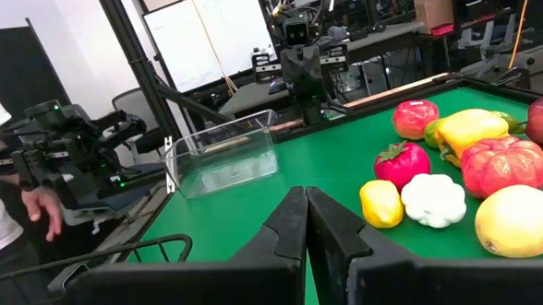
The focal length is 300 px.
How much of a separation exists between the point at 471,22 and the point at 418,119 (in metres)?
2.16

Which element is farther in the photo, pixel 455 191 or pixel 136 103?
pixel 136 103

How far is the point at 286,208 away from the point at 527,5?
2.89m

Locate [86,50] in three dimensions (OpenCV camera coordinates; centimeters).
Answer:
(-182.3, -101.1, 296.6)

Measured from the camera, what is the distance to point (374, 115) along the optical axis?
738 mm

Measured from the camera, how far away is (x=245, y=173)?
24.64 inches

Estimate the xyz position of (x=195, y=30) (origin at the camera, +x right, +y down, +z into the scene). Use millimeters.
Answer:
(-819, -1315, 3225)

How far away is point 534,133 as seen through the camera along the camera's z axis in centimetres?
38.4

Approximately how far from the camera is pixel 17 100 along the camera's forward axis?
183.8 cm

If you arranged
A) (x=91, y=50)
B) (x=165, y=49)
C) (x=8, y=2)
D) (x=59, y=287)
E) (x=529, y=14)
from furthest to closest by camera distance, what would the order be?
(x=165, y=49)
(x=91, y=50)
(x=8, y=2)
(x=529, y=14)
(x=59, y=287)

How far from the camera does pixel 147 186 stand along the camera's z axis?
0.87 meters

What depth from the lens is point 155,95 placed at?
73.2 centimetres

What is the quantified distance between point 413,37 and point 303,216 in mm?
1115

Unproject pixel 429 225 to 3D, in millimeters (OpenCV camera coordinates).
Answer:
(171, 79, 318)

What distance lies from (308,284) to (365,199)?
0.12 meters

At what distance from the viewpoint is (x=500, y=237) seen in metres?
0.24

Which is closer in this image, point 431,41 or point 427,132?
point 427,132

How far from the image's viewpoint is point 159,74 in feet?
10.96

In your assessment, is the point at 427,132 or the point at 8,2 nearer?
the point at 427,132

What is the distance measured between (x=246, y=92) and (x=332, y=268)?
1.36 meters

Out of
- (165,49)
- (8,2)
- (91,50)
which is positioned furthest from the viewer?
(165,49)

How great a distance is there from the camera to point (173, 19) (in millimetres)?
3222

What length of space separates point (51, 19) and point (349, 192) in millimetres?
3301
